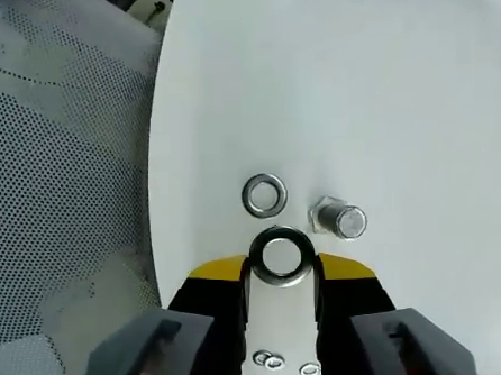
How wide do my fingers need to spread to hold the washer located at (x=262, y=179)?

approximately 3.7 cm

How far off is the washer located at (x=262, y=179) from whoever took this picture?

approximately 19.1 cm

